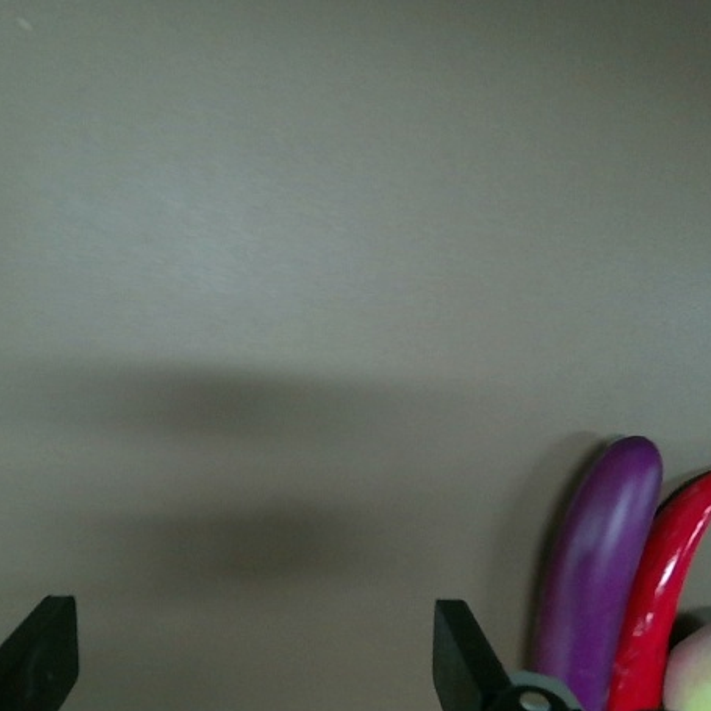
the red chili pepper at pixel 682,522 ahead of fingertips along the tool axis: 15.1 centimeters.
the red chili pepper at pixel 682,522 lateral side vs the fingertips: Right.
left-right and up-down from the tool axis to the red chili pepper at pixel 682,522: Right 21.4 centimeters / down 2.5 centimeters.
